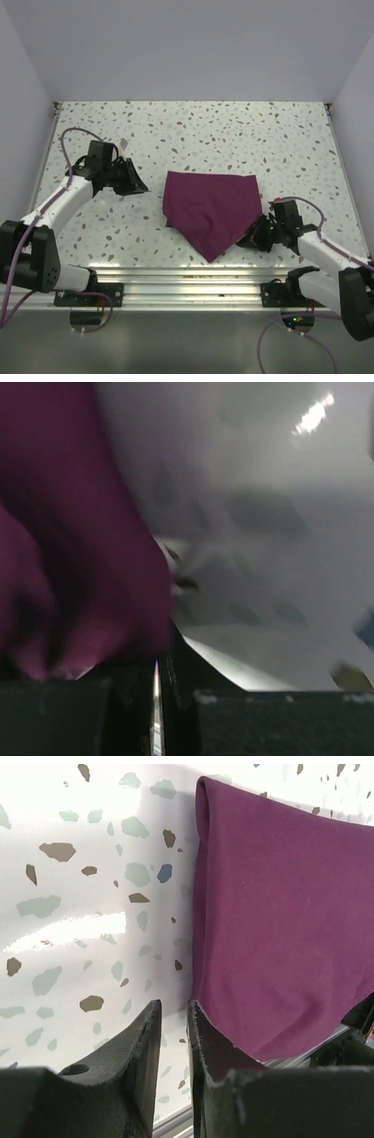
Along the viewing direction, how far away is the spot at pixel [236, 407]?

7.2 cm

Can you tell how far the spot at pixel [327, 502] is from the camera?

7.3 cm

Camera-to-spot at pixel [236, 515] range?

8.9 cm

